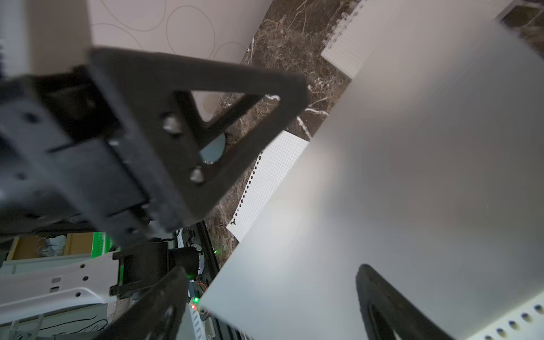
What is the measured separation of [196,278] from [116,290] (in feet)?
0.475

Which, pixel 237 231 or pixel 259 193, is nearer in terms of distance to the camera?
pixel 259 193

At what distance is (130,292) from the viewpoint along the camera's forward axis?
0.296 metres

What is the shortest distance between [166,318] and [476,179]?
24.3cm

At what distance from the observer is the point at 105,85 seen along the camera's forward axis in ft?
0.184

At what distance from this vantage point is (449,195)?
0.174 meters

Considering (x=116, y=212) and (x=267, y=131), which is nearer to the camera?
(x=116, y=212)

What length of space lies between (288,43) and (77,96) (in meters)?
0.359

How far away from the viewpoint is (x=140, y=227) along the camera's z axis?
79 mm

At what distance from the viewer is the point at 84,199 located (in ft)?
0.218

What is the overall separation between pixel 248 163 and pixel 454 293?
20.7cm

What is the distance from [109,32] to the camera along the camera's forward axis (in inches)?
14.17

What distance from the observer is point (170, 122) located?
0.070 metres

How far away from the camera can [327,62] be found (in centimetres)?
28.7

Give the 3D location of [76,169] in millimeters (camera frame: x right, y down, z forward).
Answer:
(-63, 0, 62)

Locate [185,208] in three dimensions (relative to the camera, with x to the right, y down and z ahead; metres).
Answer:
(-0.036, 0.016, 0.080)

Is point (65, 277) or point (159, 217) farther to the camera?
point (65, 277)
